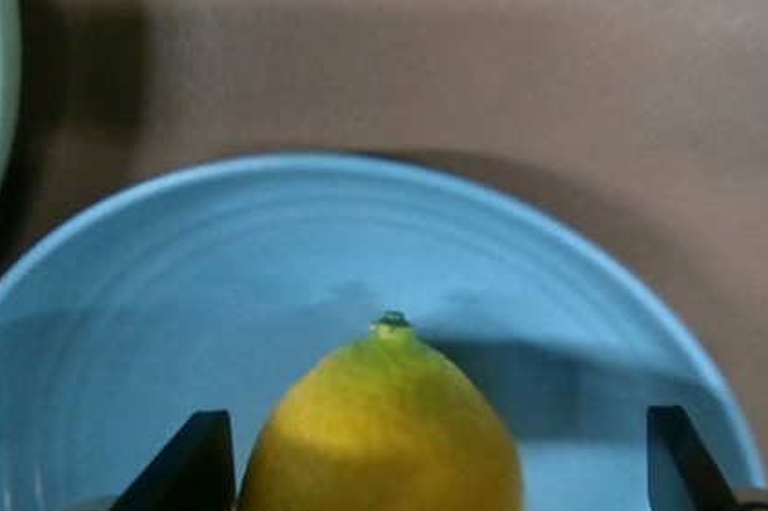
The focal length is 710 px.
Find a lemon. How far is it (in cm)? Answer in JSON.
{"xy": [384, 471], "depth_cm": 12.4}
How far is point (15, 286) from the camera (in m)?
0.14
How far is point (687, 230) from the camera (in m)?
0.17
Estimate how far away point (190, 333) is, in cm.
16.8
